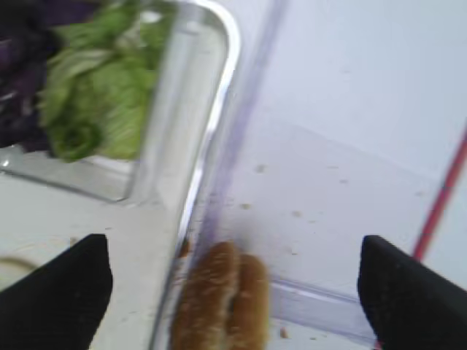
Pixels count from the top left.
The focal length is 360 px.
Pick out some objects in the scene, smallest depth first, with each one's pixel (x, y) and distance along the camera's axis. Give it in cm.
brown bread roll: [247, 325], 21.8 cm
brown bread roll: [201, 315], 22.7 cm
purple cabbage: [28, 39], 25.0 cm
green lettuce: [96, 94], 26.3 cm
red stick: [429, 228], 27.9 cm
clear plastic container: [99, 177], 28.9 cm
white tray: [39, 222], 29.8 cm

